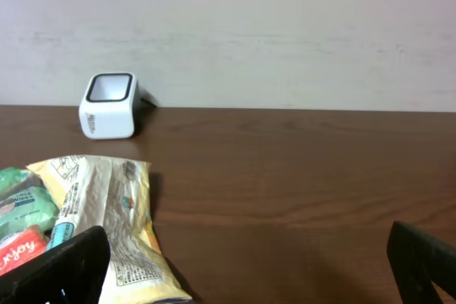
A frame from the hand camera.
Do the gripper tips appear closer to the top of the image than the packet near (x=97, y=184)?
no
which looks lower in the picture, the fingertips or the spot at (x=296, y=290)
the spot at (x=296, y=290)
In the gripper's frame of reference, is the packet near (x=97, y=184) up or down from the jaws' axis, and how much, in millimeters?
67mm down
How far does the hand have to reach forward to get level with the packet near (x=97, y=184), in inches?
around 6.0in
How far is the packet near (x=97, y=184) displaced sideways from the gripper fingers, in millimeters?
142mm to the left
